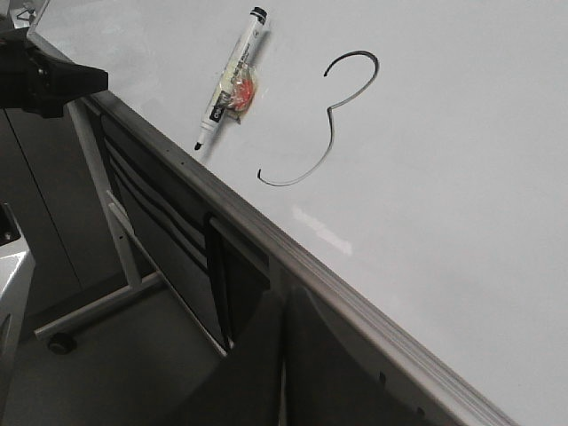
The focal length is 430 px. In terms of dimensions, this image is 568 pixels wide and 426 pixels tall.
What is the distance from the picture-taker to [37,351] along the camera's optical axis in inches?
51.14

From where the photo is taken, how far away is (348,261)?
29.9cm

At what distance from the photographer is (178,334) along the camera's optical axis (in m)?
1.31

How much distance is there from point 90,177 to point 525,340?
3.489 ft

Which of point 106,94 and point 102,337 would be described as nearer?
point 106,94

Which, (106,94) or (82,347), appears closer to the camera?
(106,94)

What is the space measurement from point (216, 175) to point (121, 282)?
1.08 meters

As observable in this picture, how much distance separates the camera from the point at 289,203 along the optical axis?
342 millimetres

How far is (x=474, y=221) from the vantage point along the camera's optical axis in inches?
10.04

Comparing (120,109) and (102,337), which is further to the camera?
(102,337)

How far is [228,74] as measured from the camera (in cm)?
39.1

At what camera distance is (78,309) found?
1323 mm

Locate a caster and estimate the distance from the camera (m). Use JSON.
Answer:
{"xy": [61, 342], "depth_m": 1.291}

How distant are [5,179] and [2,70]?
28.20 inches

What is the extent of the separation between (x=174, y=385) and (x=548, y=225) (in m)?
1.16

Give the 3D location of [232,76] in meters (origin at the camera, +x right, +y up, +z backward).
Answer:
(-0.050, 0.114, -0.391)

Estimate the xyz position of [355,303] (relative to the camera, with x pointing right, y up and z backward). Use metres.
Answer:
(0.043, -0.064, -0.278)

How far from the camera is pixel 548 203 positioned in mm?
234
